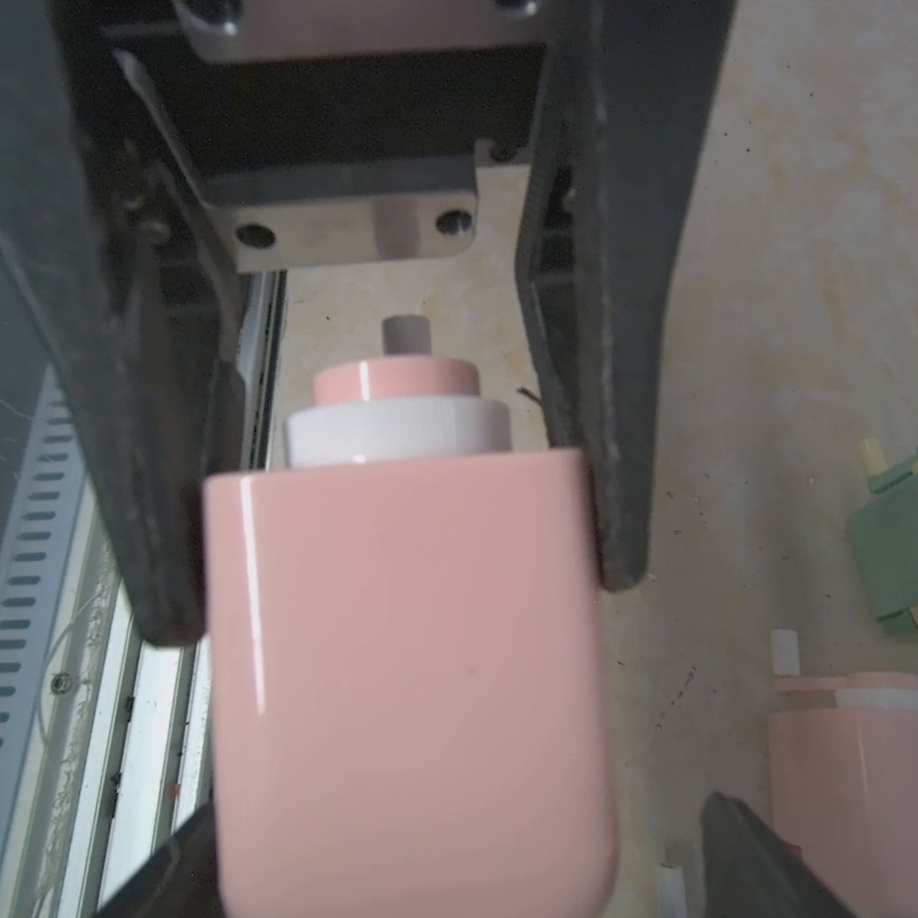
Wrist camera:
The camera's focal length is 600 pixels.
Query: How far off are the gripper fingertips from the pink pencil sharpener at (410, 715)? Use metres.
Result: 0.033m
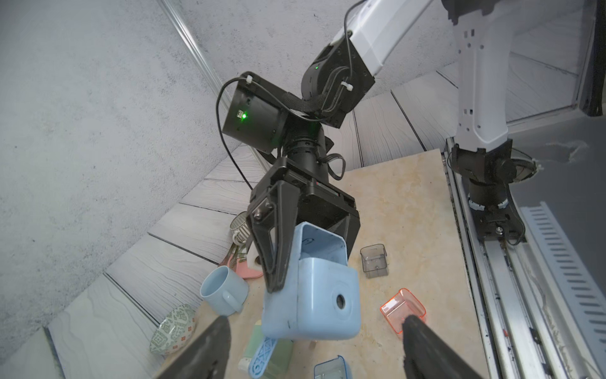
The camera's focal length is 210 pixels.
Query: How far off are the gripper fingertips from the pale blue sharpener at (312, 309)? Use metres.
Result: 0.034m
